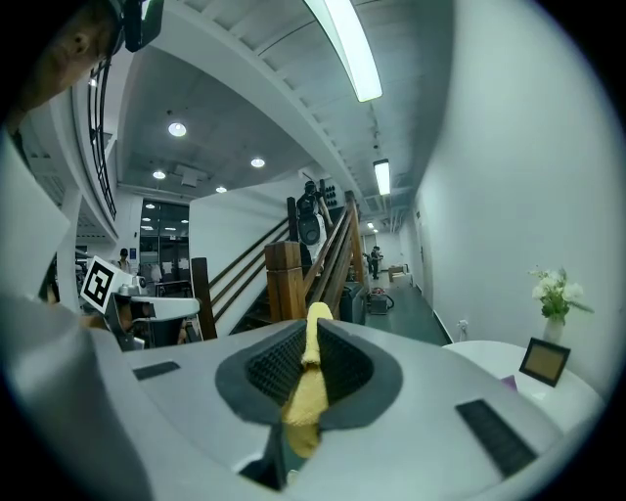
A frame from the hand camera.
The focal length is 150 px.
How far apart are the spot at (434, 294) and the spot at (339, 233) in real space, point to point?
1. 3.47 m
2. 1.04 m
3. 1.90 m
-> 3.
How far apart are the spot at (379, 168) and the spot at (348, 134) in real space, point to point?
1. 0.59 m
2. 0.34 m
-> 1.
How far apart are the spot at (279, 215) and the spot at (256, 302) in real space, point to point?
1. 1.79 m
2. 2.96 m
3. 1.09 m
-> 1.
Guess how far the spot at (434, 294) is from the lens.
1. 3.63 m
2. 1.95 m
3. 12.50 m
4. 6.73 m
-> 2.
